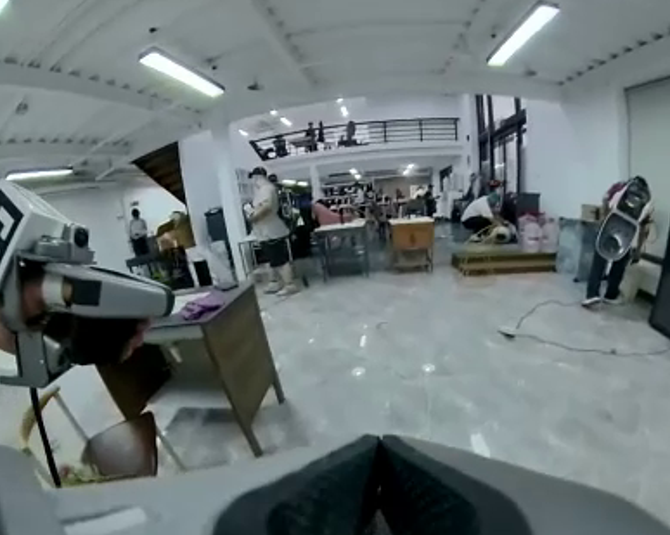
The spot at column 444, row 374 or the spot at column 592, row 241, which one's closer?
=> That's the spot at column 444, row 374.
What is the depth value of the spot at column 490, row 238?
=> Approximately 3.83 m.
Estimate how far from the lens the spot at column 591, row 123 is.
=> Depth: 2.54 m.
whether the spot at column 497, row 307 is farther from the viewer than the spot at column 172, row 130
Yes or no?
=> no
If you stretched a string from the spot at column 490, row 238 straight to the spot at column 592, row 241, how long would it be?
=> That's roughly 1.63 m.
